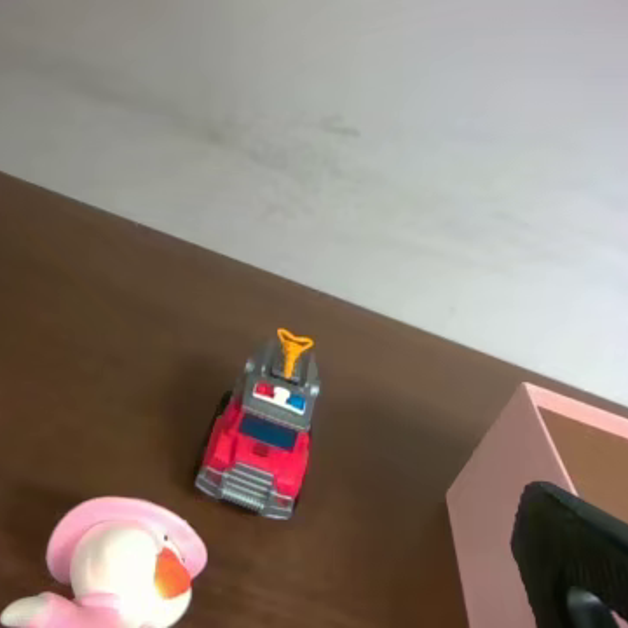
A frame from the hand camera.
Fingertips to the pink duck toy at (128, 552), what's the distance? ~5.8 in.
